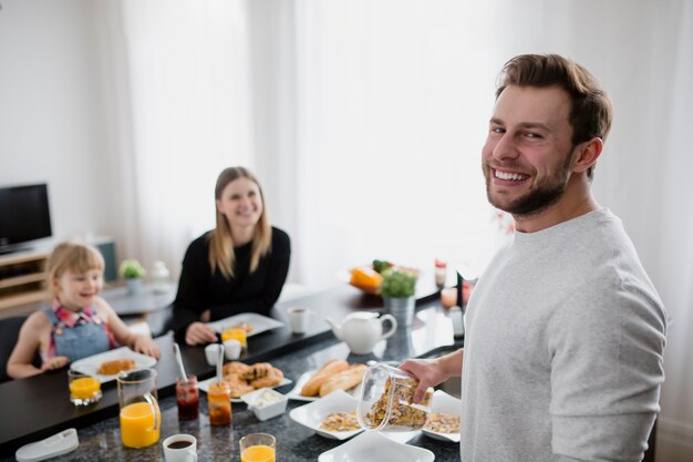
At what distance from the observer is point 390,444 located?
144 centimetres

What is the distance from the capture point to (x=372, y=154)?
405 cm

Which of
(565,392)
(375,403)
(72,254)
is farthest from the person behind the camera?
(72,254)

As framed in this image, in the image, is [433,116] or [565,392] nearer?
[565,392]

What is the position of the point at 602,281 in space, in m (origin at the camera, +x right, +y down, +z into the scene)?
(0.41, 0.08, 0.97)

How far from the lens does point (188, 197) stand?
5.35 meters

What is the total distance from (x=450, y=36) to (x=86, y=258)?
2.33m

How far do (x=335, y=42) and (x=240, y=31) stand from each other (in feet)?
3.16

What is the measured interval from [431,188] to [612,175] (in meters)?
1.11

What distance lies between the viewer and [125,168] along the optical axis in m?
5.79

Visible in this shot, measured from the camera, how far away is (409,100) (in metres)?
3.78

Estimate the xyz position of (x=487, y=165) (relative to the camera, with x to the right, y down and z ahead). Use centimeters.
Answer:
(27, -13, 117)

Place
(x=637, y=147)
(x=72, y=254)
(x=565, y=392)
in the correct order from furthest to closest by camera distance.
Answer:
1. (x=637, y=147)
2. (x=72, y=254)
3. (x=565, y=392)

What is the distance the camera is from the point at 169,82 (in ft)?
17.4

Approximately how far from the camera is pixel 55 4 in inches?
212

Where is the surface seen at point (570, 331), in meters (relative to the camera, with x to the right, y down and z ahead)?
(0.36, 0.16, 0.97)

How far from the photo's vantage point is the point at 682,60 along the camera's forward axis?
2.71m

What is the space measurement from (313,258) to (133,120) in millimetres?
2363

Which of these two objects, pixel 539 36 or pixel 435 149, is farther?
pixel 435 149

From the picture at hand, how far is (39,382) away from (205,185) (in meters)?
3.49

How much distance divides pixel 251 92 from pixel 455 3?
187cm

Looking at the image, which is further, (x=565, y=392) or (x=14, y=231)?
(x=14, y=231)

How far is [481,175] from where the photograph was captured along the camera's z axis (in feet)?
11.3
